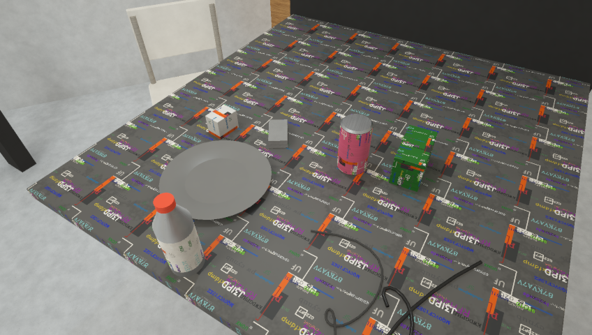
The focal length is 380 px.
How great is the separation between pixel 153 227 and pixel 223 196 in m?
0.214

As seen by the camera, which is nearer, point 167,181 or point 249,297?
point 249,297

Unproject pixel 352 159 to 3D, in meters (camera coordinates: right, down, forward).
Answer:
(0.119, -0.017, 0.786)

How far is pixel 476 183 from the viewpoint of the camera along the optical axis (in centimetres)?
79.9

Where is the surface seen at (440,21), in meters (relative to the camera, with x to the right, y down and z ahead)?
(0.457, -0.461, 1.188)

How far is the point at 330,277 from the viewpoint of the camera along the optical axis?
2.120 ft

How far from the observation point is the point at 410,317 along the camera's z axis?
0.588 meters

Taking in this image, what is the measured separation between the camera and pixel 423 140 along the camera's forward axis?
0.788 m

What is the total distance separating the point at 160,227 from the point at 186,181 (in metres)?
0.253

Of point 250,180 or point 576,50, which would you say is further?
point 576,50

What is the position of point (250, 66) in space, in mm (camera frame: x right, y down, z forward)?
(-142, -314, 1173)

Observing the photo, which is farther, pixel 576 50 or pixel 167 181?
pixel 576 50

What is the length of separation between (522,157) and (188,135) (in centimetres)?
78.8

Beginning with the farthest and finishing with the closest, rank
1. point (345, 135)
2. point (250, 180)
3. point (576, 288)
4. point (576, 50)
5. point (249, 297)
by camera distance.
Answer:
point (576, 288)
point (576, 50)
point (250, 180)
point (345, 135)
point (249, 297)

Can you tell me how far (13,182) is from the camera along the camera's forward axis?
2152mm

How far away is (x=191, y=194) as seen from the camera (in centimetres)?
78.4

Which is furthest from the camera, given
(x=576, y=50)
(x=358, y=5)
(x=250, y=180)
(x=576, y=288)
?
(x=576, y=288)

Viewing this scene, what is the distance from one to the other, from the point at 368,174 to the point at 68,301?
1506 millimetres

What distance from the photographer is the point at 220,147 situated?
0.878 meters

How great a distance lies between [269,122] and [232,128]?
0.307 feet

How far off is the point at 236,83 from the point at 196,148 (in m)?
0.311

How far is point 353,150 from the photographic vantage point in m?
0.769

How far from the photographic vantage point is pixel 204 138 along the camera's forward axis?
0.922m
